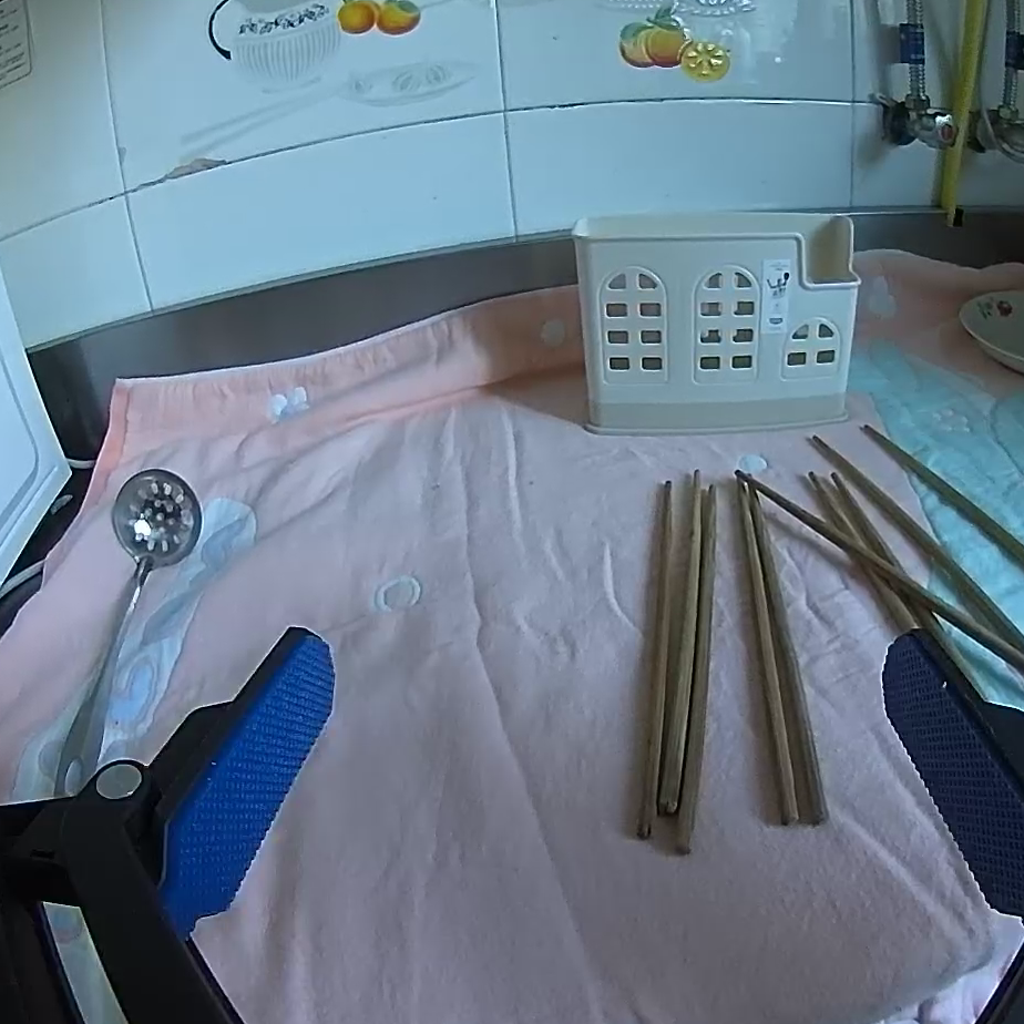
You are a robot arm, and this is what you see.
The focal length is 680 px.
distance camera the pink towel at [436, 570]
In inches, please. 14.3 in
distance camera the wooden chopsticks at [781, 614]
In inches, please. 12.4 in
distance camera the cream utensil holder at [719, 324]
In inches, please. 17.4 in
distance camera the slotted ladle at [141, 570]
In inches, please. 14.1 in
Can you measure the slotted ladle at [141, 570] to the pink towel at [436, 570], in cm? 20.4 cm
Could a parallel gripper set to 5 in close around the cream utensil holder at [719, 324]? no
